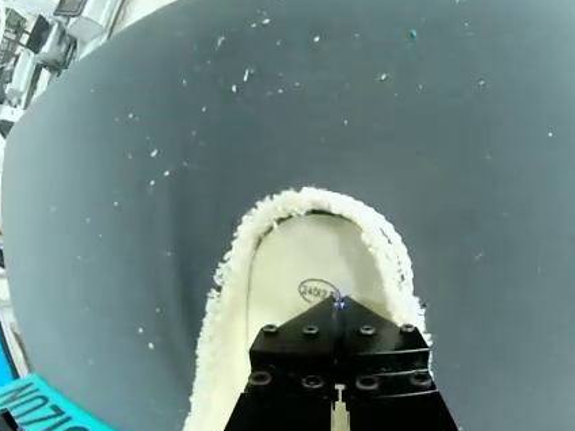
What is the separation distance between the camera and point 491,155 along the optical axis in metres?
0.110

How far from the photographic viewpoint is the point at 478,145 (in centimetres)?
11.3

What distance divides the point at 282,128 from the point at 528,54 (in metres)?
0.148

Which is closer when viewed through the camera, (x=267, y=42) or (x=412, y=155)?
(x=412, y=155)

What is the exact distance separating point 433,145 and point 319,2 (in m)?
0.109

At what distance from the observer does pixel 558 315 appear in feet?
0.319

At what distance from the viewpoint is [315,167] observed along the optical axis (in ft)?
0.450

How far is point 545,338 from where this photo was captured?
9.9cm

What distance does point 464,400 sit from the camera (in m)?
0.114

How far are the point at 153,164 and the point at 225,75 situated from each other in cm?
7.2

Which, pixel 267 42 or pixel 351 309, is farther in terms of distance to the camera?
pixel 267 42

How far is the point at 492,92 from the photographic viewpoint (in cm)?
10.8

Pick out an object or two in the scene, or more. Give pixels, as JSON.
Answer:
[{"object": "insole", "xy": [304, 269]}]

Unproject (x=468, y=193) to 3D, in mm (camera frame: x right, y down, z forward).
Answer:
(84, -10, 115)

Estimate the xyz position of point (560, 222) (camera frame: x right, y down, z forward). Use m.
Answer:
(0.139, 0.007, 0.098)

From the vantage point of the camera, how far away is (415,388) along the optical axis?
63mm

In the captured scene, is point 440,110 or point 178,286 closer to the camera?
point 440,110

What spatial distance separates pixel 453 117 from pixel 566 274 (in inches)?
4.26
